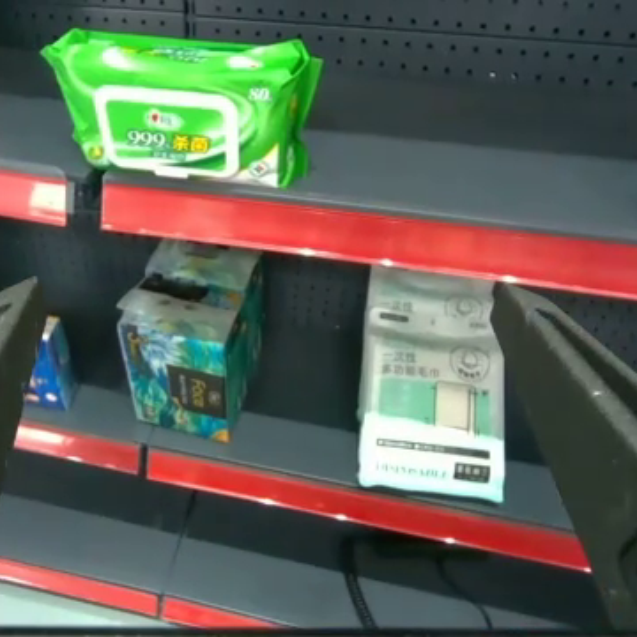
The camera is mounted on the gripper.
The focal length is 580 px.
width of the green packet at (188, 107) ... 0.10 metres
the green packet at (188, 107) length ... 0.19 metres
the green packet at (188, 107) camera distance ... 0.43 metres
